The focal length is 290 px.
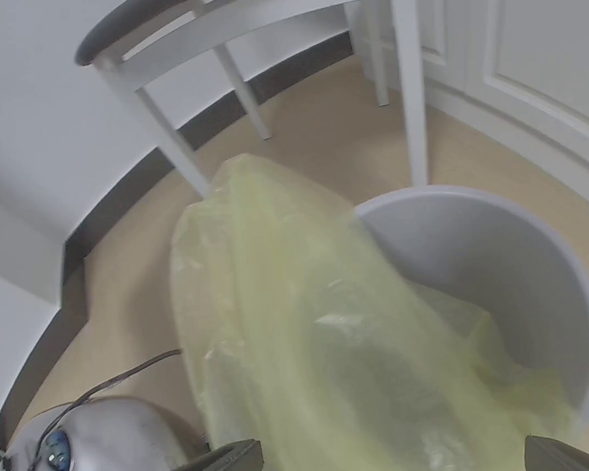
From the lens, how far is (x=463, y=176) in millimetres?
498

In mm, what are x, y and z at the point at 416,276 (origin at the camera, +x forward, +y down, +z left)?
(296, 43, -135)

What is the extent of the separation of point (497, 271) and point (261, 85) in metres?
0.951

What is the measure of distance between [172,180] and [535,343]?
992 millimetres

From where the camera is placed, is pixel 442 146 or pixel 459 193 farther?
pixel 442 146

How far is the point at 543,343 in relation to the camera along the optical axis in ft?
0.526

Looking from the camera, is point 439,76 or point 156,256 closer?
point 439,76

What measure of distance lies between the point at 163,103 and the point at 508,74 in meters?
0.888

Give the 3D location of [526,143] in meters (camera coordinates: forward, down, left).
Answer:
(0.442, -0.209, -0.432)

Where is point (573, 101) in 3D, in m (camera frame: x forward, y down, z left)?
(0.300, -0.244, -0.403)

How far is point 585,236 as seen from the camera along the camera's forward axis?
32.8cm

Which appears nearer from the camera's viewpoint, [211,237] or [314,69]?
[211,237]

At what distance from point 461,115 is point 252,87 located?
659mm

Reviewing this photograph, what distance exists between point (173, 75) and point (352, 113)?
21.16 inches

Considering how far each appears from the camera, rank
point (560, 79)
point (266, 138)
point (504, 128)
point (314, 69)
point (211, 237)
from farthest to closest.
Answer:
1. point (314, 69)
2. point (266, 138)
3. point (504, 128)
4. point (560, 79)
5. point (211, 237)

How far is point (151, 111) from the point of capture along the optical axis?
1.202 feet

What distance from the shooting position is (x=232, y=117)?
97.4 centimetres

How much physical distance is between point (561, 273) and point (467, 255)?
0.099m

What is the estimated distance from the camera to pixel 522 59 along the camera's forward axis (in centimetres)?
35.0

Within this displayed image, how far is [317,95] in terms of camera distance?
885 millimetres

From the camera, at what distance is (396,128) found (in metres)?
0.654

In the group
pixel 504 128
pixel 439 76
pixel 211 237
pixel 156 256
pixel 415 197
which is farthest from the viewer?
pixel 156 256

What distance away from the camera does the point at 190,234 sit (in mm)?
197
